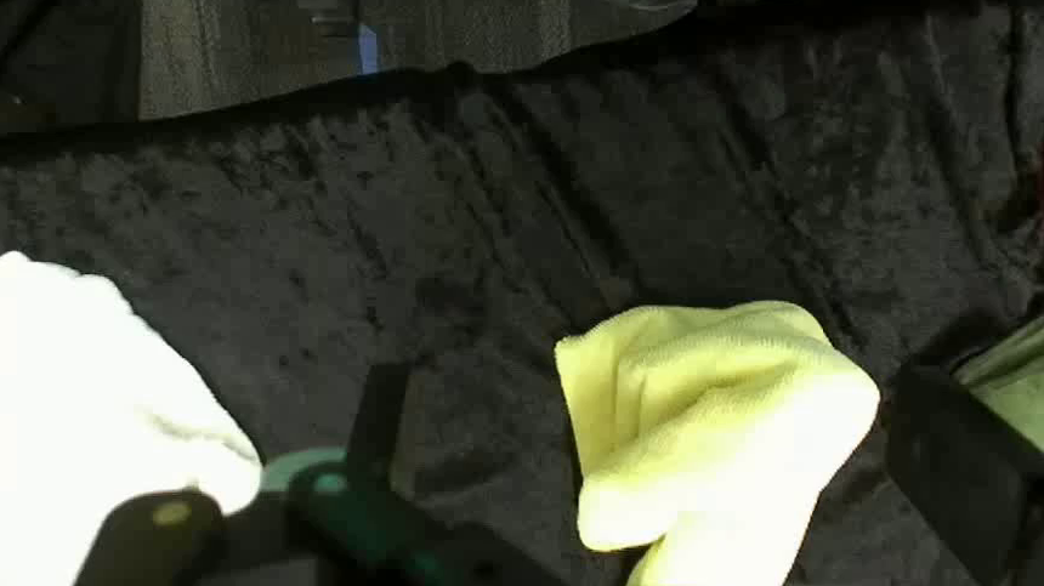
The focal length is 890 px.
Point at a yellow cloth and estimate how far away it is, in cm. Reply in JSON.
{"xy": [722, 405], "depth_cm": 32.4}
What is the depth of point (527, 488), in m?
0.417
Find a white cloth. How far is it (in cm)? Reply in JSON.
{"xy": [60, 417], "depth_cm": 36.0}
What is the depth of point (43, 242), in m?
0.382
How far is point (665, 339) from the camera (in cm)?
36.9
